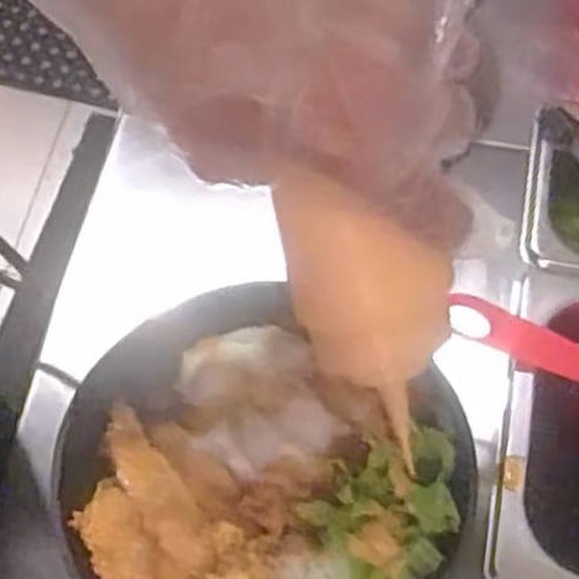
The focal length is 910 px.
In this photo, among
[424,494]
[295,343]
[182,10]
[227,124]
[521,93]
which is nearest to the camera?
[182,10]

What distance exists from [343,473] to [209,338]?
9.4cm

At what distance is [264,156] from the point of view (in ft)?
0.988

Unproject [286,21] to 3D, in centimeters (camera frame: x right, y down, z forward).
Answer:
(-0.1, -7.4, 26.1)

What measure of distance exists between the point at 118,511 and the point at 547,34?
0.414 meters

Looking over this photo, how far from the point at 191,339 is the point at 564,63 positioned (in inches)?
12.54

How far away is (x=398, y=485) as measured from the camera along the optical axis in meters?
0.397

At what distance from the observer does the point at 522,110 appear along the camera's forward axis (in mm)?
592

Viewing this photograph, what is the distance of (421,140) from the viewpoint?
295 millimetres

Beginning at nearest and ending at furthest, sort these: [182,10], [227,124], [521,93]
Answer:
1. [182,10]
2. [227,124]
3. [521,93]

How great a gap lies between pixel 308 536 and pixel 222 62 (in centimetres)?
22.7

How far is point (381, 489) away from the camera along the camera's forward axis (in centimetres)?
39.9

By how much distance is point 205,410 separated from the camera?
42.3 centimetres

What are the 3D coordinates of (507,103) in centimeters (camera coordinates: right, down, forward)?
(14.1, -11.9, 59.7)

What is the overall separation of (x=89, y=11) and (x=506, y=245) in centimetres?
27.4

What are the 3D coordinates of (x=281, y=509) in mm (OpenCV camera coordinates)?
(-4, 100, 409)

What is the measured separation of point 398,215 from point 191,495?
0.551 feet

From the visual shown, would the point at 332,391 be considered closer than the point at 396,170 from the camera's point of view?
No

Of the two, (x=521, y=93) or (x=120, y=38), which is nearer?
(x=120, y=38)

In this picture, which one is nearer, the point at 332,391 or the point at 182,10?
the point at 182,10

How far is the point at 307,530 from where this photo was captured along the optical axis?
1.334 feet

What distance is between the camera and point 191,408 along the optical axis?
42.6 centimetres

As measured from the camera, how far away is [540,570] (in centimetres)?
37.7
